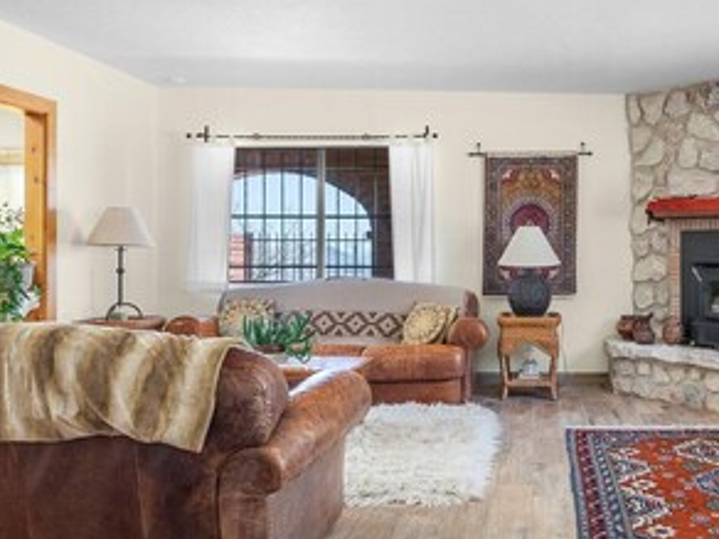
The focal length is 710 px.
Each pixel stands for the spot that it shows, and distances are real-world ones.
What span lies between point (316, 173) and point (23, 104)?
217cm

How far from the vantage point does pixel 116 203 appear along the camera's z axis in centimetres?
606

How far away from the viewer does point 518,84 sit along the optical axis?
566 cm

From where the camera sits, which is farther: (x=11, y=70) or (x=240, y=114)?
(x=240, y=114)

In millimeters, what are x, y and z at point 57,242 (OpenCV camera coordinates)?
(-1945, -178, 5394)

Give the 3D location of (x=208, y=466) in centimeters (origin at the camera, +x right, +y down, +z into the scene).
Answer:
(-42, 58, 225)

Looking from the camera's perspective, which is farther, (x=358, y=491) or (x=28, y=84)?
(x=28, y=84)

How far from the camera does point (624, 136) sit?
5729 millimetres

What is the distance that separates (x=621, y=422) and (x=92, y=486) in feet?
10.6

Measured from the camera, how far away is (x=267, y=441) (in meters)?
2.23

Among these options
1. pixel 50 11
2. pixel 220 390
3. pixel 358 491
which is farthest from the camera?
pixel 50 11

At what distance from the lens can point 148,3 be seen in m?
4.33

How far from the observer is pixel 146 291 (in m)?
6.46

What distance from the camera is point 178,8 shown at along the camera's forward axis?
437 cm

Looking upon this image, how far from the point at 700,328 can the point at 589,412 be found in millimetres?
1237

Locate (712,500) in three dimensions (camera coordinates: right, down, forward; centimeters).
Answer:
(155, 103, 286)

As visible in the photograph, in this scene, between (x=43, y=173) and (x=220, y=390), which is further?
(x=43, y=173)

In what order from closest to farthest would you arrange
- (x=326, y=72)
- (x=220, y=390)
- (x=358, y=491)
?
(x=220, y=390) → (x=358, y=491) → (x=326, y=72)

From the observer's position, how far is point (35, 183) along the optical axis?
5.28 metres

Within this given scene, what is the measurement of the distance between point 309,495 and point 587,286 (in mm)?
3896

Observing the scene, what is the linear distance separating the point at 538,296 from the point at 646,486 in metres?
2.41

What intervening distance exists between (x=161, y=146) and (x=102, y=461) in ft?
15.2

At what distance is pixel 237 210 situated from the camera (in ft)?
21.5
